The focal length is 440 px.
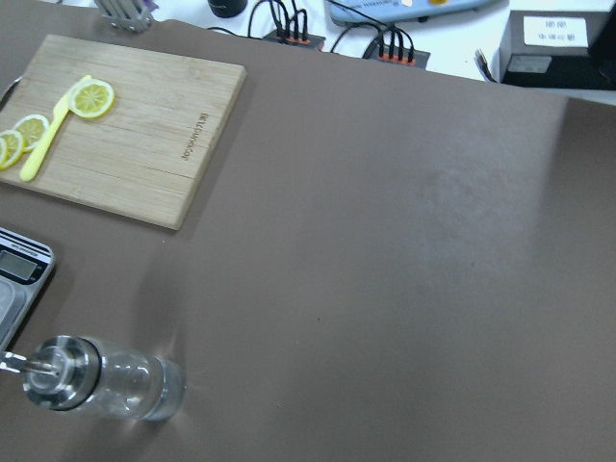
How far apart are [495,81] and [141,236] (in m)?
0.552

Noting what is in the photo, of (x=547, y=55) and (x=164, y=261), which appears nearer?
(x=164, y=261)

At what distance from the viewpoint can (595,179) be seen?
0.488m

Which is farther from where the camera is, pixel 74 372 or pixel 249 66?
pixel 249 66

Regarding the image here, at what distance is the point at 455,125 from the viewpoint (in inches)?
21.14

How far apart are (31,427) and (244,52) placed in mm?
529

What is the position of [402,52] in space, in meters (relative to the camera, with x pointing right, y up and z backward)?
(0.139, 0.263, -0.661)

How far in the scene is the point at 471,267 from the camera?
0.472m

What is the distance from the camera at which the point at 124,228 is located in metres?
0.548

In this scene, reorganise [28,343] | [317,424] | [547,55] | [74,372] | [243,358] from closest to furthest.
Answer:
[74,372]
[317,424]
[243,358]
[28,343]
[547,55]

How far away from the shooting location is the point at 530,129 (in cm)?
52.0

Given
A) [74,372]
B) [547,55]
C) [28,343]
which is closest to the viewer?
[74,372]

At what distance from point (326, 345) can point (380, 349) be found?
55 mm

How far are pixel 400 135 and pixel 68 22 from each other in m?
0.555

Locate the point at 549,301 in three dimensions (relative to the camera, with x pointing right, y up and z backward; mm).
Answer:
(242, -73, -448)

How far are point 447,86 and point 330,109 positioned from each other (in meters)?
0.148

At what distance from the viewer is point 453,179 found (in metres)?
0.512

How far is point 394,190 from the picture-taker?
1.697ft

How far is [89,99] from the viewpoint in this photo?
0.600 metres

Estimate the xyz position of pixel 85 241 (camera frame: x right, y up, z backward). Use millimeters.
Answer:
(-277, -14, -549)

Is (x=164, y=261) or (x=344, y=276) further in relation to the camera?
(x=164, y=261)

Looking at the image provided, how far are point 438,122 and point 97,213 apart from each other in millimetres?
439

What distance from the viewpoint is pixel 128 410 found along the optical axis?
0.384m
